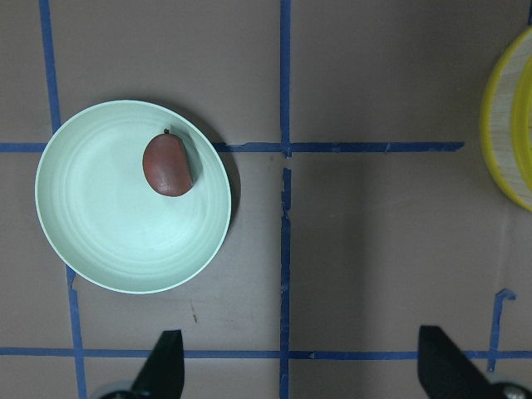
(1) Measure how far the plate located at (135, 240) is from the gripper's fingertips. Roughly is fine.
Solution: Around 12 inches
